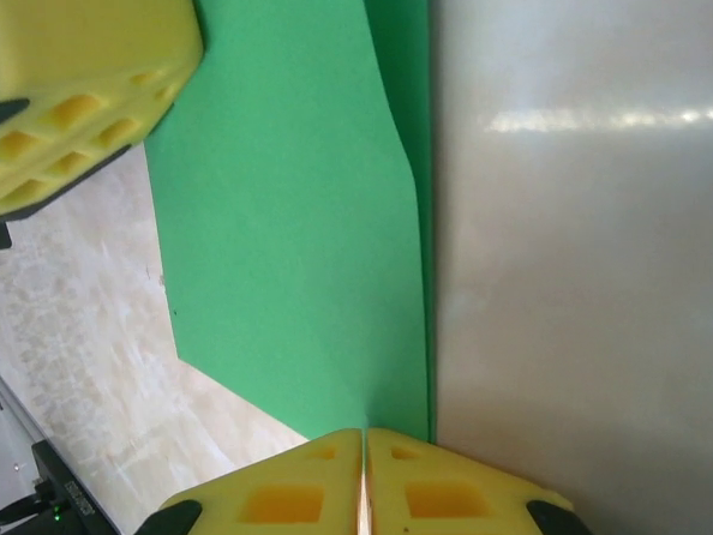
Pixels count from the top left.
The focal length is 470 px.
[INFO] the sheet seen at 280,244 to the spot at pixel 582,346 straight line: 0.059 m
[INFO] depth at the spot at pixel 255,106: 0.090 m
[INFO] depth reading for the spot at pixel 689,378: 0.052 m
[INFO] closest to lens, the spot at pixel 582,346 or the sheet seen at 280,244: the spot at pixel 582,346
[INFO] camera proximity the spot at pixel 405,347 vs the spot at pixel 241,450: the spot at pixel 405,347
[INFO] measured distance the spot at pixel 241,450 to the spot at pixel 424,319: 0.084 m
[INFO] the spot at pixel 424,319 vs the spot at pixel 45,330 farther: the spot at pixel 45,330
